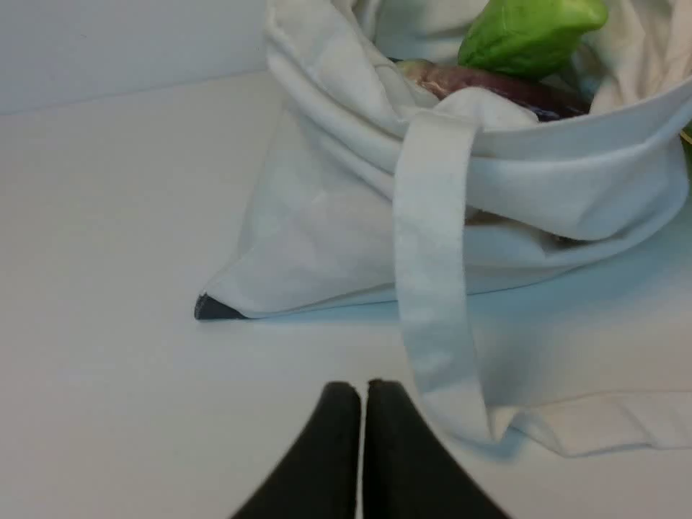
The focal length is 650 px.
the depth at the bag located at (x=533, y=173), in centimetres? 23.9 cm.
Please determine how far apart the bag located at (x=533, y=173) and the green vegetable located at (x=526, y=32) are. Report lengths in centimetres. 9.5 cm.
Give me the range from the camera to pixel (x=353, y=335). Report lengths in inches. 13.1 in.
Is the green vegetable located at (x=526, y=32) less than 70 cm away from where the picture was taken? Yes.
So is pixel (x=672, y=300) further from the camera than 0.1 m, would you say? Yes.
